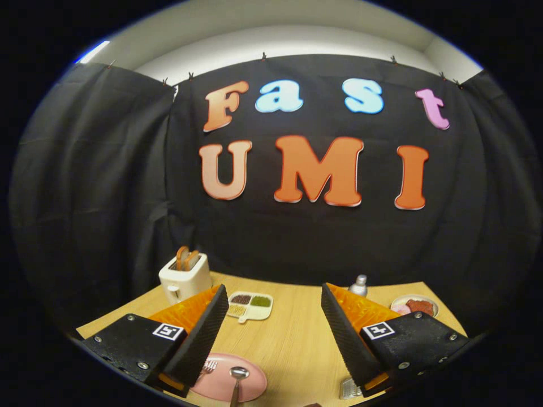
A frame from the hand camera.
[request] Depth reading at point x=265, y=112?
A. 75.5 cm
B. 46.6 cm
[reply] A
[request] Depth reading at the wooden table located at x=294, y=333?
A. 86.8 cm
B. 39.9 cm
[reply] B
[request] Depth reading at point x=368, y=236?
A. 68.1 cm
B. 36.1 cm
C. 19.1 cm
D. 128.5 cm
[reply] A
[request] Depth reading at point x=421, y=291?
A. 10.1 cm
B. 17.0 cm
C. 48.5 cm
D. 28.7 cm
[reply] C
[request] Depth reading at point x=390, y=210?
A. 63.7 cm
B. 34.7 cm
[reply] A
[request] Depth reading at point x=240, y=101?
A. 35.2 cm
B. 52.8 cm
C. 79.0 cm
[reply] C
